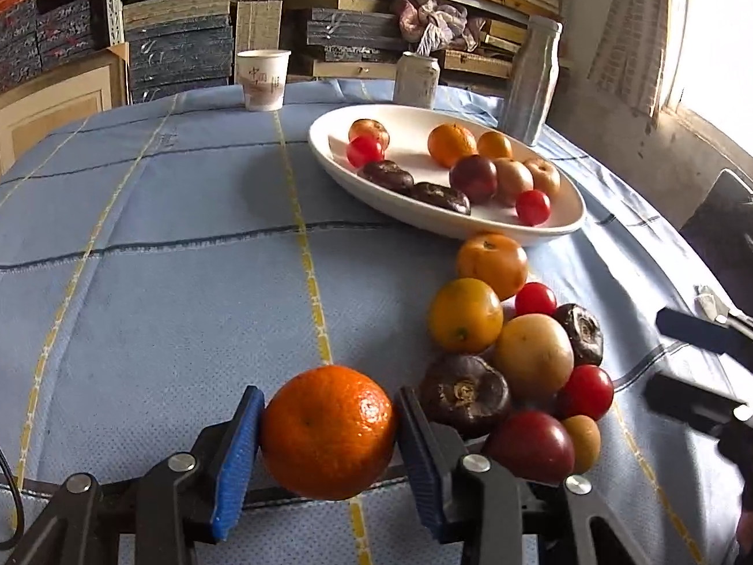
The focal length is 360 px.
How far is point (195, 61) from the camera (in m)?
0.99
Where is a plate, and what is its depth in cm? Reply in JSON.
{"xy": [407, 124], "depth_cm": 36.0}
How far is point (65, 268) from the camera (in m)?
0.20
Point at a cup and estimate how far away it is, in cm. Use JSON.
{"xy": [263, 70], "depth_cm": 38.1}
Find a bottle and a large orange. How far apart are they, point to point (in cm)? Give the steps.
Bottle: at (535, 70), depth ~ 35.7 cm
Large orange: at (327, 431), depth ~ 9.8 cm
Gap in the image plane ~ 48.1 cm
Depth gap = 35.7 - 9.8 = 25.9 cm
Distance = sqrt(gap in the image plane**2 + depth gap**2) = sqrt(48.1**2 + 25.9**2) = 54.6 cm
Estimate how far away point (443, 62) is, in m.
1.06
